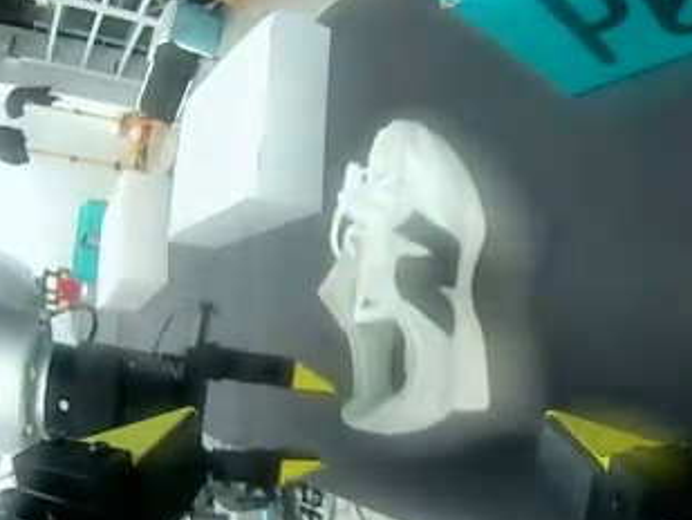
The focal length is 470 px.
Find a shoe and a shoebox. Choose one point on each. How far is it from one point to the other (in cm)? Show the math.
Shoe: pixel (408, 220), depth ≈ 40.0 cm
Shoebox: pixel (643, 5), depth ≈ 23.7 cm
Gap in the image plane ≈ 19.3 cm
Depth gap = 40.0 - 23.7 = 16.3 cm
Straight-line distance = sqrt(gap in the image plane^2 + depth gap^2) = sqrt(19.3^2 + 16.3^2) = 25.3 cm
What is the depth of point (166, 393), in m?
0.254
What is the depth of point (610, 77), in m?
0.324
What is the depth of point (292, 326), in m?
0.643
